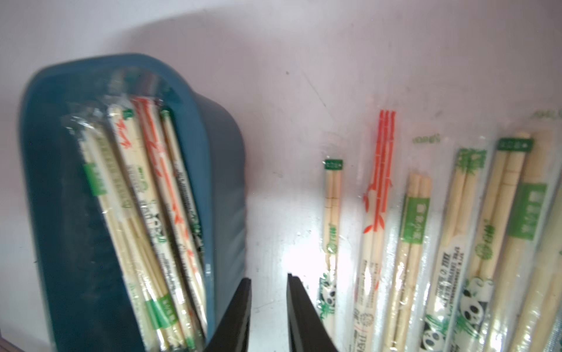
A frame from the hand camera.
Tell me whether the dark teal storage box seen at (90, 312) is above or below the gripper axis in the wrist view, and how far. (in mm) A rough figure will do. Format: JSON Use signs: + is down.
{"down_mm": 103}
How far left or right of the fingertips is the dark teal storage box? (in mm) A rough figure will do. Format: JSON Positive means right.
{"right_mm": -173}
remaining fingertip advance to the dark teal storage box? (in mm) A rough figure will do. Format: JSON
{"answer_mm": 49}
